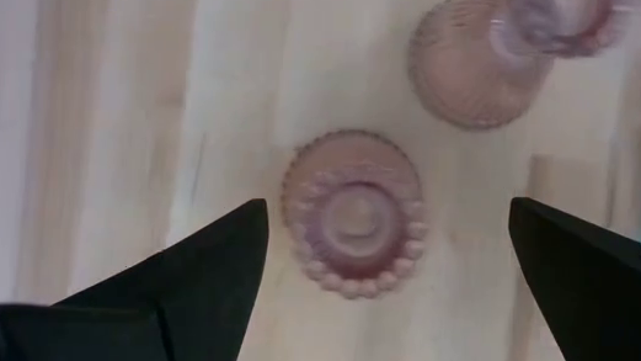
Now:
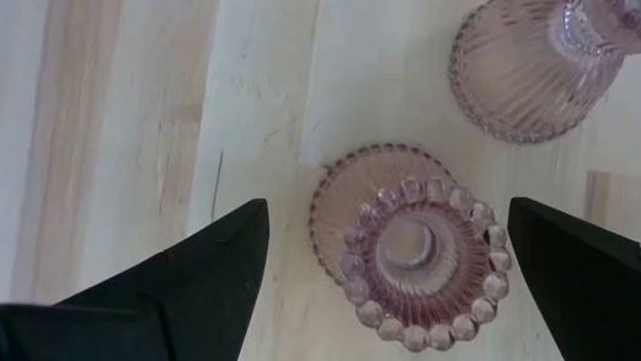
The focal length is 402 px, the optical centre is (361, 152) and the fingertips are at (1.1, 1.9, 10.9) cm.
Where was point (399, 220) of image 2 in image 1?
[347, 197]
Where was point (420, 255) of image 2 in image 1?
[370, 229]
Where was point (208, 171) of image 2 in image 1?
[191, 152]
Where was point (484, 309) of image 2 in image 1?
[403, 266]
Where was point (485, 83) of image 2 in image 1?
[438, 77]
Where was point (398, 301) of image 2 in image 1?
[339, 260]
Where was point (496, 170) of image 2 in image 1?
[451, 153]
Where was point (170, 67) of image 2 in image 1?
[155, 58]
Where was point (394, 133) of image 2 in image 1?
[358, 120]
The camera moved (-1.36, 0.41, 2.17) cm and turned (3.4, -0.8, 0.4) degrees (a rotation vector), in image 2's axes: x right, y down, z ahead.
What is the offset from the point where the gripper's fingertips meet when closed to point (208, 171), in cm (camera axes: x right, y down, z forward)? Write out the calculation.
Match in image 1: (191, 152)
Lens distortion: small
Without the rotation = (191, 152) rotated by (-3.4, 0.8, -0.4) degrees = (197, 177)
Disparity in x = 197 − 208 = -11 px
Pixels from centre = 197 − 361 = -164 px
Depth = (focal length × move right − pixels from centre × move ahead) / disparity = (402 × (-1.36) − (-164) × 2.17) / (-11) = (-546.72 − (-355.88)) / (-11) = -190.84 / (-11) = 17.3 cm
Right of the camera = (x − centre x) × depth / focal length = (208 − 361) × 17.3 / 402 = -6.6 cm
Down from the camera = (y − centre y) × depth / focal length = (171 − 152) × 17.3 / 402 = 0.8 cm
From the fingertips = (right, down, depth) − fingertips = (-6.6, 0.8, 17.3) − (1.1, 1.9, 10.9) = (-7.7, -1.1, 6.4) cm
Between the fingers? no
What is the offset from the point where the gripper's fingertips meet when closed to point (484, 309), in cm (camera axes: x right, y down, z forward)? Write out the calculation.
Match in image 1: (403, 266)
Lens distortion: small
Without the rotation = (403, 266) rotated by (-3.4, 0.8, -0.4) degrees = (410, 292)
Disparity in x = 410 − 484 = -74 px
Pixels from centre = 410 − 361 = 49 px
Depth = (focal length × move right − pixels from centre × move ahead) / disparity = (402 × (-1.36) − 49 × 2.17) / (-74) = (-546.72 − 106.33) / (-74) = -653.05 / (-74) = 8.8 cm
Right of the camera = (x − centre x) × depth / focal length = (484 − 361) × 8.8 / 402 = 2.7 cm
Down from the camera = (y − centre y) × depth / focal length = (309 − 152) × 8.8 / 402 = 3.4 cm
From the fingertips = (right, down, depth) − fingertips = (2.7, 3.4, 8.8) − (1.1, 1.9, 10.9) = (1.6, 1.5, -2.1) cm
Between the fingers? maybe
